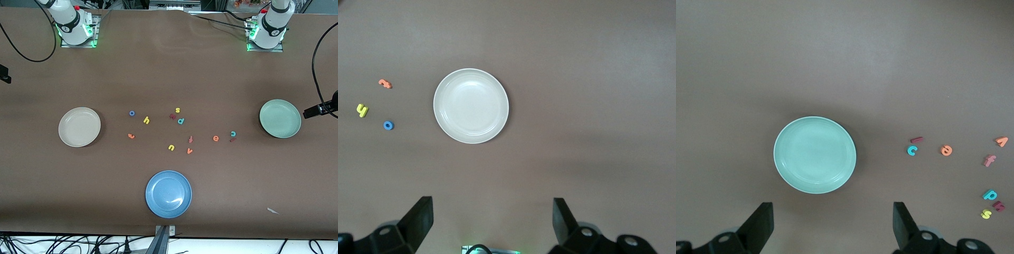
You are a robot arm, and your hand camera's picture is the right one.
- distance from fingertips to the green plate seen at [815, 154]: 0.351 metres
